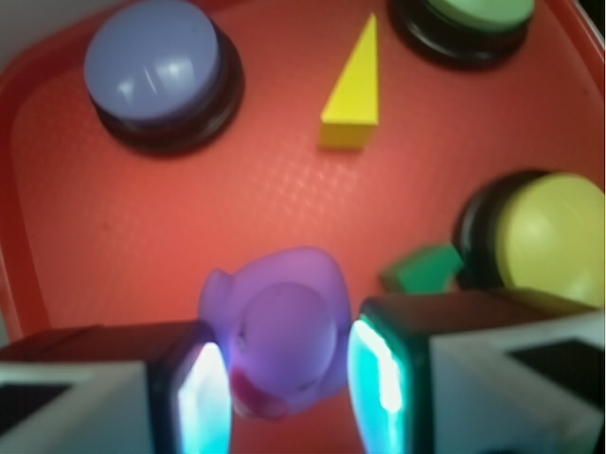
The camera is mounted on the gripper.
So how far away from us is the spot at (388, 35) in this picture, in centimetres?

18.0

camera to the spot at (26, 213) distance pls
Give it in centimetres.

17.5

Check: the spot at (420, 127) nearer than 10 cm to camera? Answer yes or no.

no

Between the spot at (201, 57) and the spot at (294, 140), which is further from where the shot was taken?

spot at (294, 140)

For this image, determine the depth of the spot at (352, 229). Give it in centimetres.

16.8

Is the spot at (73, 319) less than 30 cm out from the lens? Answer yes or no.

yes

